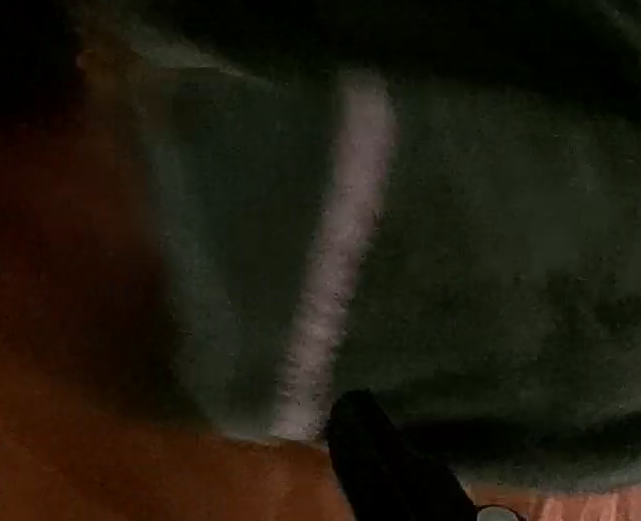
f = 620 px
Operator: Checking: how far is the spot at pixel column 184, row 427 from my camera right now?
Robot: Approximately 0.236 m.
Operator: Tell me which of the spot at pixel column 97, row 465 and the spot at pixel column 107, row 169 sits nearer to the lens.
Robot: The spot at pixel column 97, row 465.
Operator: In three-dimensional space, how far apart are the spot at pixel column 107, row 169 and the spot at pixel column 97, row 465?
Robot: Approximately 0.128 m.
